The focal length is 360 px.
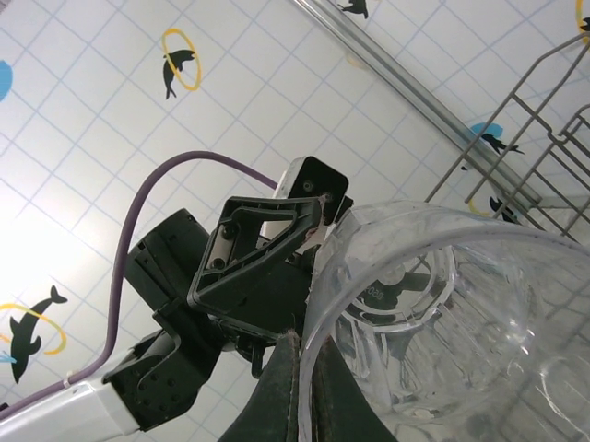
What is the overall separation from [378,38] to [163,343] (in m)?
0.597

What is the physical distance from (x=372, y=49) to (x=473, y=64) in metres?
0.191

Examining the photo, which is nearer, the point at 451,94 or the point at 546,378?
the point at 546,378

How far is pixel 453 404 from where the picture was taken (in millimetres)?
140

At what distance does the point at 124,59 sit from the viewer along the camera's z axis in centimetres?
64.4

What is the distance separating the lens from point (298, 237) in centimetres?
16.0

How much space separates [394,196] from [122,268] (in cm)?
53.1

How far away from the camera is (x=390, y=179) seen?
0.695 meters

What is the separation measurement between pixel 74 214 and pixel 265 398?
0.716m

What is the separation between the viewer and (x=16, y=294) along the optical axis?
0.652 m

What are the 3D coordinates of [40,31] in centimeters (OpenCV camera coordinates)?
(-45.6, -33.5, 63.0)

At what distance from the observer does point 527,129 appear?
55.9 centimetres

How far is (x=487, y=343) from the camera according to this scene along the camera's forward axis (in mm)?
142

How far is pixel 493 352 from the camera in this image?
0.459ft

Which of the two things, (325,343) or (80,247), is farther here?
(80,247)

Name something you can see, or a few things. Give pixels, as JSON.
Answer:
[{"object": "clear cup", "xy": [442, 305]}]

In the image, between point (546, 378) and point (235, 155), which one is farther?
point (235, 155)

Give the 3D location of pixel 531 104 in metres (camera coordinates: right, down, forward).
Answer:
(0.332, -0.167, 0.509)
